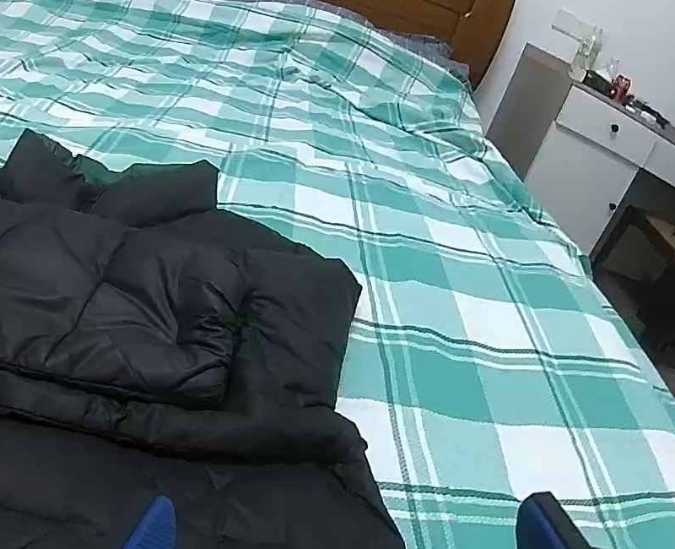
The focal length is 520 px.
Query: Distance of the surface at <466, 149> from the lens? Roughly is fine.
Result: I'd say 105 cm.
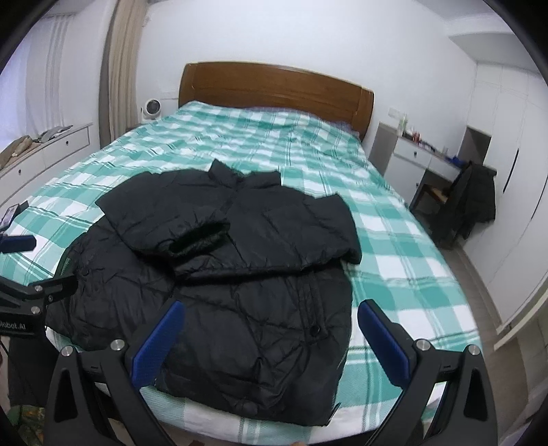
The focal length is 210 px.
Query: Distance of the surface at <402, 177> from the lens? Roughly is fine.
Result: I'd say 162 cm.
